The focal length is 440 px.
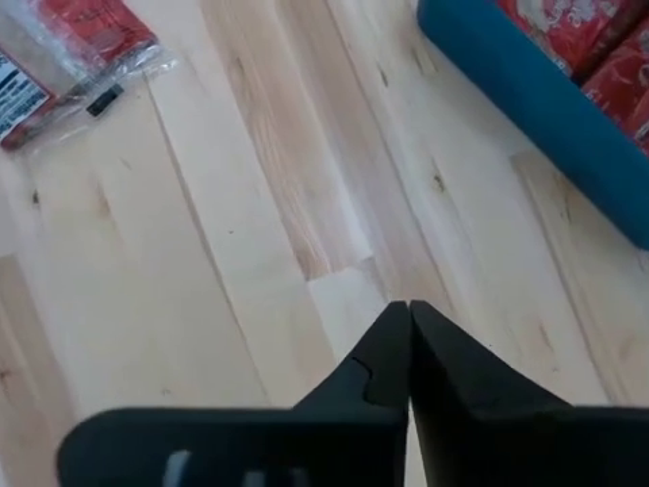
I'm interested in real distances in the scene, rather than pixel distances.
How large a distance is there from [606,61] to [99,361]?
0.350 meters

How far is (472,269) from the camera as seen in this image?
272mm

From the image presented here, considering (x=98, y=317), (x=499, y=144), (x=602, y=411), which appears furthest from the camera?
(x=499, y=144)

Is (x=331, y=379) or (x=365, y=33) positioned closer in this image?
(x=331, y=379)

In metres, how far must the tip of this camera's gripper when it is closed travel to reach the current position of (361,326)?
0.156

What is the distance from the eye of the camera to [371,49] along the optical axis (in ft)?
0.937

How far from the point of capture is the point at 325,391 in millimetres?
62

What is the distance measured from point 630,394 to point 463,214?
165mm

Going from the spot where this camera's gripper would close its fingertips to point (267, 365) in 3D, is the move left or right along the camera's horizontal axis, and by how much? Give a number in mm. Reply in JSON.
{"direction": "left", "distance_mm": 53}

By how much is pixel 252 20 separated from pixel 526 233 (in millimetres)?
225

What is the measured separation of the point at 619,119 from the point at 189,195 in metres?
0.264

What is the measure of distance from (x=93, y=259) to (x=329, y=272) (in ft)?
0.432

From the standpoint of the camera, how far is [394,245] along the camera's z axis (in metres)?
0.269

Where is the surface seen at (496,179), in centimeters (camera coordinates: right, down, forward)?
(11.6, -4.3, 28.2)

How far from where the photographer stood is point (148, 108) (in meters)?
0.267

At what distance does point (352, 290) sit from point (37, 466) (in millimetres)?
188

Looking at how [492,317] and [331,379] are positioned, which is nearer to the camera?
[331,379]

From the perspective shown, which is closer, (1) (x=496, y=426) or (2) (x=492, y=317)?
(1) (x=496, y=426)

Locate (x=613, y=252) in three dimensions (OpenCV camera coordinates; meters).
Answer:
(0.200, 0.006, 0.282)

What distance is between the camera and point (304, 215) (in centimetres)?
26.7

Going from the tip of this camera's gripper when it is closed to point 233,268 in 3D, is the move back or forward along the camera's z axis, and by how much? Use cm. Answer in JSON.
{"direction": "forward", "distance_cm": 15.1}

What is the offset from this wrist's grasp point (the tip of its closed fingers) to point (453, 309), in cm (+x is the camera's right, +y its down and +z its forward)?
(6.1, 2.2, 15.9)

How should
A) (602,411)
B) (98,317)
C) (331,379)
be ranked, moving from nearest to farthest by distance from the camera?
(602,411)
(331,379)
(98,317)

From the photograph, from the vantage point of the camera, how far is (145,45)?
26.9 cm

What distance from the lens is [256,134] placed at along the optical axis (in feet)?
0.888

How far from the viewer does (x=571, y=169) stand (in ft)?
0.905

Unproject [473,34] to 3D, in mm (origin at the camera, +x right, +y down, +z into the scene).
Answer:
(90, -126, 253)
